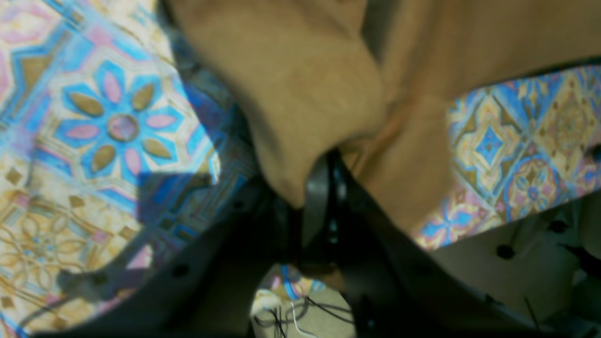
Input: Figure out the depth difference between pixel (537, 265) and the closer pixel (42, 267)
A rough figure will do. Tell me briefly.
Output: Just about 1408 mm.
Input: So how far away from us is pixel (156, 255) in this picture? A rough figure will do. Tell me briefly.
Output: Somewhere near 192 mm.
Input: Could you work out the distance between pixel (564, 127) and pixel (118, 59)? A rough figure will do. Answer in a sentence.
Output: I get 434 mm.
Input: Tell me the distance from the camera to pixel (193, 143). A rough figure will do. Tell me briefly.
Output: Estimated at 192 mm.
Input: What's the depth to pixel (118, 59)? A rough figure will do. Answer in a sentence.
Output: The camera is 173 mm from pixel (118, 59).
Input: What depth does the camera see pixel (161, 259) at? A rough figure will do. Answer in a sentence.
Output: Pixel (161, 259) sits about 193 mm away.
